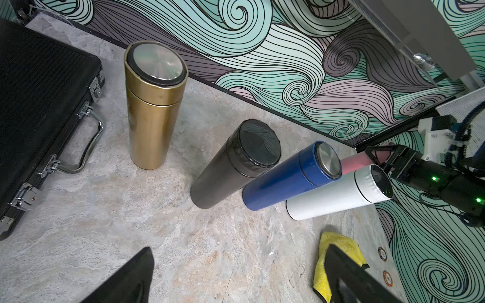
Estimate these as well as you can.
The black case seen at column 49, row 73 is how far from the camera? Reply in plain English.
The black case seen at column 49, row 73 lies at roughly 27.5 cm from the camera.
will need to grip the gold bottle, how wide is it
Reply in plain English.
From the image, the width of the gold bottle is estimated at 6.3 cm.
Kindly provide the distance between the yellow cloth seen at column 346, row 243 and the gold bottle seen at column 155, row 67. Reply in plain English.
A string stretched from the yellow cloth seen at column 346, row 243 to the gold bottle seen at column 155, row 67 would measure 54.0 cm.
